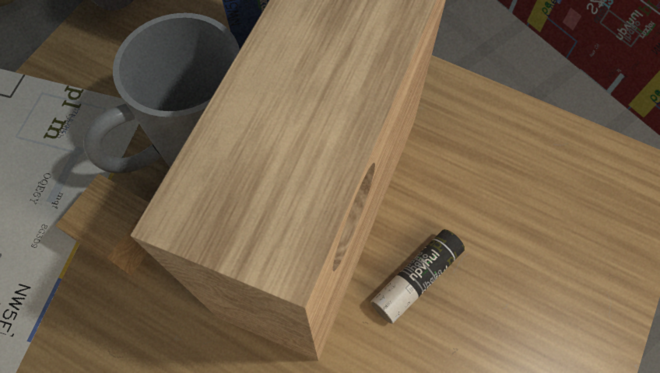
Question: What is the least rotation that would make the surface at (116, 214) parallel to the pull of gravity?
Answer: 90°

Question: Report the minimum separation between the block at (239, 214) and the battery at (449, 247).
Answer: 1.6 cm

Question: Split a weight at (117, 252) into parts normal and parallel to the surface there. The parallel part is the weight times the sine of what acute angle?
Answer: 90°

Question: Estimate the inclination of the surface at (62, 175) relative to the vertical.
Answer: 90°

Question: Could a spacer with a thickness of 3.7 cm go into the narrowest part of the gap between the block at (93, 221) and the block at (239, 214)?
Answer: Yes

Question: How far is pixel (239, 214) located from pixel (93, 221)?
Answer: 16.0 cm

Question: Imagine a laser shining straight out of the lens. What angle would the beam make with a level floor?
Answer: 66°

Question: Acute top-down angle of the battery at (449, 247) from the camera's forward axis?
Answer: 47°

